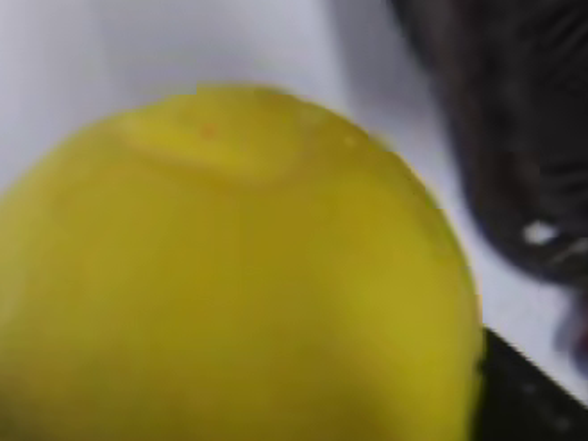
Input: I'm trying to tell which is farther from the camera, the spot at pixel (47, 6) or the lemon at pixel (215, 361).
Output: The spot at pixel (47, 6).
Input: Tell me the distance between the camera and the spot at pixel (299, 393). Report lengths in mm.
Output: 92mm.
Input: Which is nearer to the camera, would you say: the spot at pixel (506, 284) or the spot at pixel (49, 402)?
Output: The spot at pixel (49, 402).
